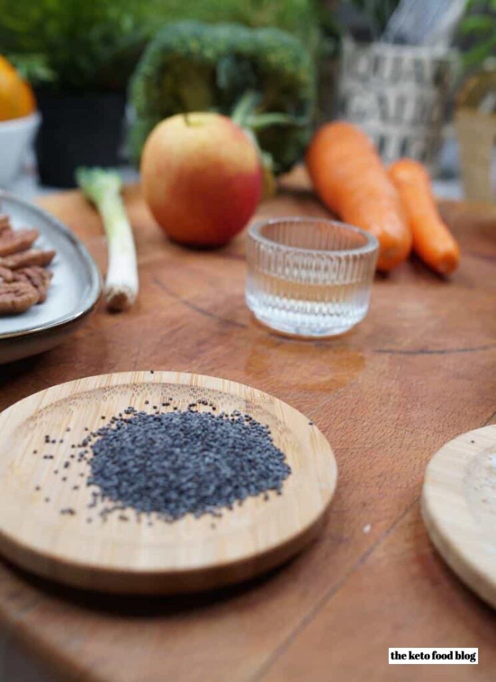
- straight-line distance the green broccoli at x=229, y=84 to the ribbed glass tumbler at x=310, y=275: 25.4 centimeters
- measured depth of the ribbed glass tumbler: 54.9 centimeters
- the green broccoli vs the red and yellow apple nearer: the red and yellow apple
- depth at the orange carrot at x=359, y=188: 68.8 centimeters
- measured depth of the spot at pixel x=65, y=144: 82.5 centimeters
